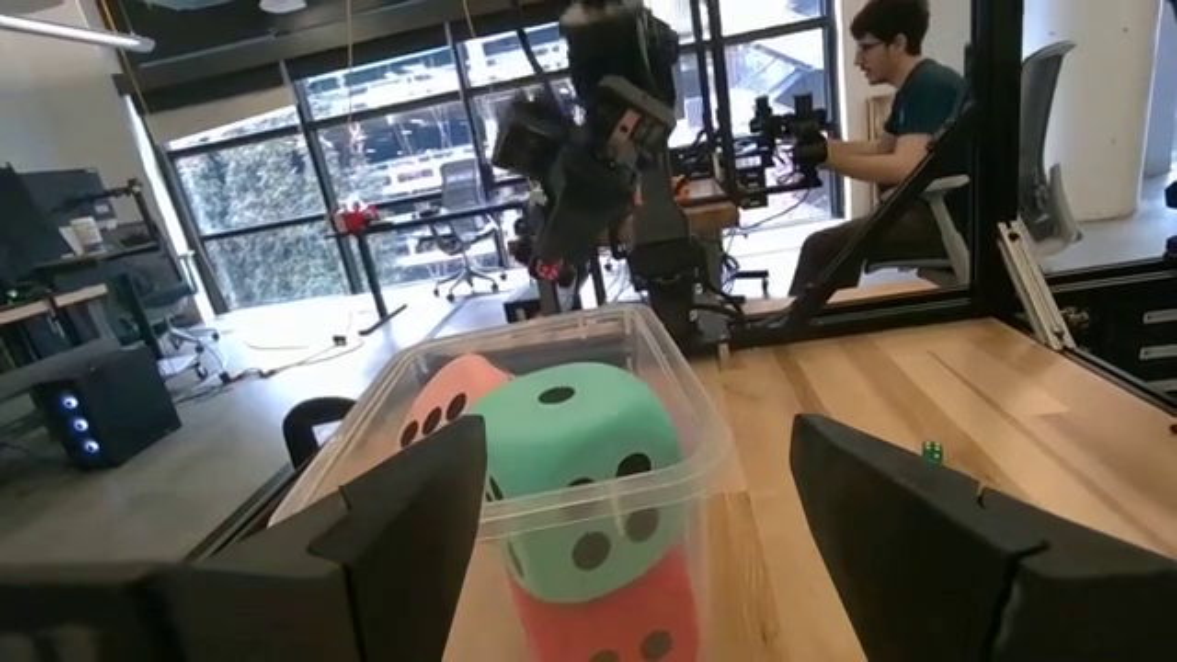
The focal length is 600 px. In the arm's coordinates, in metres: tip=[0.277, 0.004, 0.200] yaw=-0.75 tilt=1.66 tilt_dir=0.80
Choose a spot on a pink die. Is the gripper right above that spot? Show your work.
Pink die: pixel (468, 377)
Spot straight below the gripper: below the image
Gap right in the image ≈ -0.087 m
Gap up in the image ≈ 0.209 m
Image right, in the arm's axes = (cos(yaw), sin(yaw)) = (cos(-0.75), sin(-0.75)) = (0.732, -0.682)
Image up, in the arm's axes = (-sin(yaw), cos(yaw)) = (0.682, 0.732)
Move = gap right * image right + gap up * image up = -0.087 * (0.732, -0.682) + 0.209 * (0.682, 0.732) = (0.079, 0.212) m
Goal = tip + move = (0.277, 0.004) + (0.079, 0.212) = (0.356, 0.216) m
Distance to move = sqrt(0.079^2 + 0.212^2) = 0.226 m
Lined up (within 0.02 m)? 0.226 >= 0.02, so no
